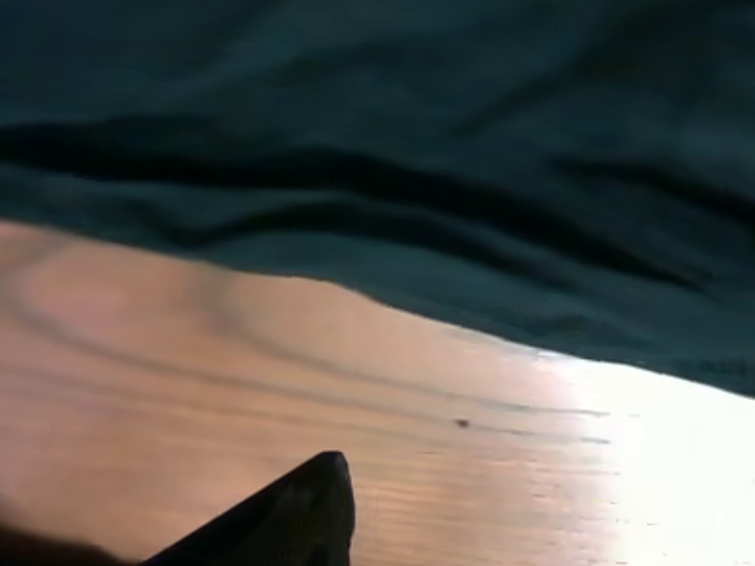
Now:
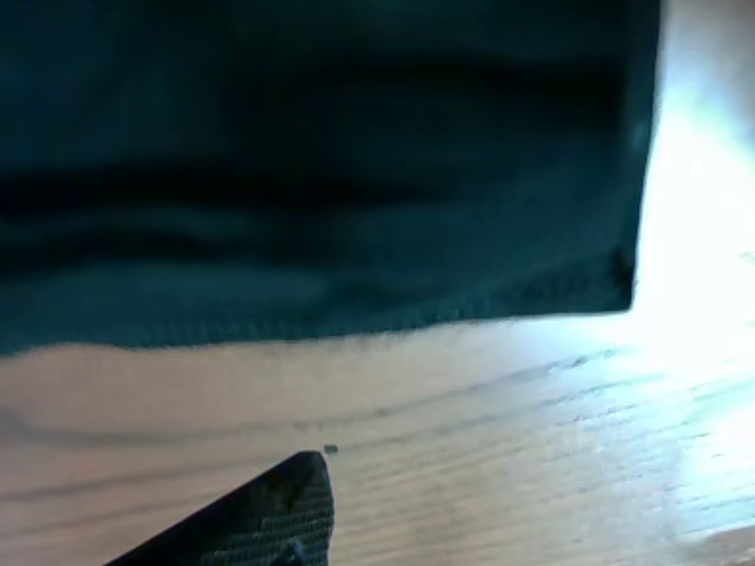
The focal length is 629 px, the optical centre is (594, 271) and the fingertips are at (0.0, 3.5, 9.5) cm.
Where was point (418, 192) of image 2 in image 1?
[672, 277]
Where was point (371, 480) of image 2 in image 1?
[480, 458]
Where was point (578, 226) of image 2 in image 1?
out of view
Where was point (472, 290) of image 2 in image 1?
[665, 351]
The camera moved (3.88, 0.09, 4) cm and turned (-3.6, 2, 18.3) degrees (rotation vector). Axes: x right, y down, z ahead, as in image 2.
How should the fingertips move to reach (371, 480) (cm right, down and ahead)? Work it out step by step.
Same point in image 1: (480, 458)
Lens distortion: small
Without the rotation = (480, 458) rotated by (3.6, -2, -18.3) degrees = (517, 446)
Parallax in x = 517 - 371 = 146 px
Pixels from centre = 517 - 594 = -77 px
Depth = (focal length * move right - pixels from centre * move ahead) / parallax = (629 * 3.88 - (-77) * 4) / 146 = (2440.52 - (-308)) / 146 = 2748.52 / 146 = 18.8 cm
Right of the camera = (x - centre x) * depth / focal length = (371 - 594) * 18.8 / 629 = -6.7 cm
Down from the camera = (y - centre y) * depth / focal length = (480 - 271) * 18.8 / 629 = 6.2 cm
From the fingertips = (right, down, depth) - fingertips = (-6.7, 6.2, 18.8) - (0.0, 3.5, 9.5) = (-6.7, 2.7, 9.3) cm
Is that point where the fingertips would close? no
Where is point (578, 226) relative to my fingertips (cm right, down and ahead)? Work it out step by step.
Same point in image 1: out of view, so can't triangulate
Depth ~ 12.0 cm
Right of the camera = (x - centre x) * depth / focal length = (578 - 594) * 12.0 / 629 = -0.3 cm
Down from the camera = (y - centre y) * depth / focal length = (226 - 271) * 12.0 / 629 = -0.9 cm
From the fingertips = (right, down, depth) - fingertips = (-0.3, -0.9, 12.0) - (0.0, 3.5, 9.5) = (-0.3, -4.4, 2.5) cm
Is that point where the fingertips would close? no
